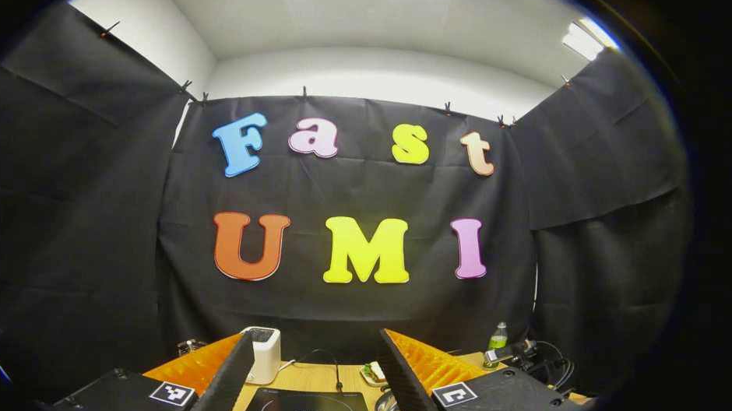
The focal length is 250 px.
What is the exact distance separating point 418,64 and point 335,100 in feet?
5.037

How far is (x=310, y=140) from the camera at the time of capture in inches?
47.31

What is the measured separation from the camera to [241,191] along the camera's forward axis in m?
1.025

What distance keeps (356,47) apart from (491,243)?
2.597 meters

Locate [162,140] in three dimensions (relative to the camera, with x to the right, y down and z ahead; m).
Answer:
(-0.950, -0.393, 0.864)

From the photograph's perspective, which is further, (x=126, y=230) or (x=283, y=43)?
(x=283, y=43)

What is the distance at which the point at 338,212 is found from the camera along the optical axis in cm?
109.1

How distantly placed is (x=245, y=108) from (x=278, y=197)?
0.657 meters

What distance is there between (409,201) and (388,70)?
1.775m

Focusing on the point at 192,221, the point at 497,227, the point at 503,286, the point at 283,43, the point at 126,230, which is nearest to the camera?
the point at 126,230

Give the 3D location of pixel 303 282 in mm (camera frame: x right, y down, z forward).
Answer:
(-248, 353, 940)

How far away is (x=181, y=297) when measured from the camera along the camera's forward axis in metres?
0.776

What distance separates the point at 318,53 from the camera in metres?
2.228

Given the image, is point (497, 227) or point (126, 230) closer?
point (126, 230)

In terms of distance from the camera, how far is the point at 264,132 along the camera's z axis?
1.158 metres

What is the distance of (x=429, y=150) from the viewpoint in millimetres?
1334

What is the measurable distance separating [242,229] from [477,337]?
4.148ft

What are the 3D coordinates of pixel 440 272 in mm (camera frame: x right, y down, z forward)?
(350, 338, 1069)

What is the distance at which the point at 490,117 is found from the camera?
5.343 feet

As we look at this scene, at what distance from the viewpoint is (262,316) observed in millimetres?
844

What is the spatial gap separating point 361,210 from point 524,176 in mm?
1150

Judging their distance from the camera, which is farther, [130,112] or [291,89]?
[291,89]

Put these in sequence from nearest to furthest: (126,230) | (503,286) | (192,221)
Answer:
(126,230) < (192,221) < (503,286)
